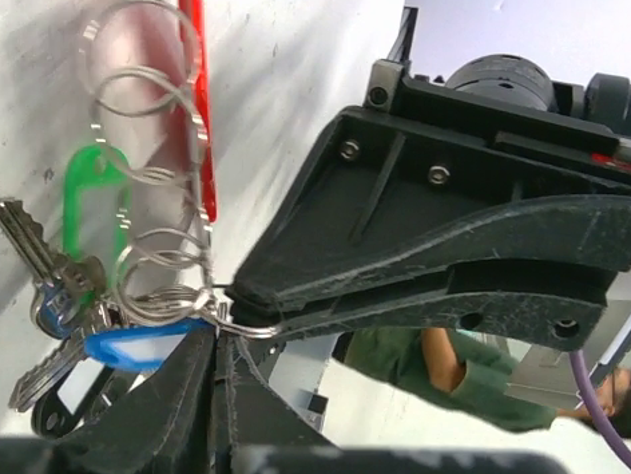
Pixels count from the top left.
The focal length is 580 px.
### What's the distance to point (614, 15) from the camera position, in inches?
27.1 inches or so.

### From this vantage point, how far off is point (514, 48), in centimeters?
Looks like 74.6 centimeters.

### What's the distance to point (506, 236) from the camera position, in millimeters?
Point (506, 236) sits about 175 millimeters away.

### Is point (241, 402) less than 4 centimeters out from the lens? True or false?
false

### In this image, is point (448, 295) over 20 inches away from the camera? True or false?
false

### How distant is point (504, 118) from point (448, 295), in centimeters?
Somewhere around 6.2 centimeters.

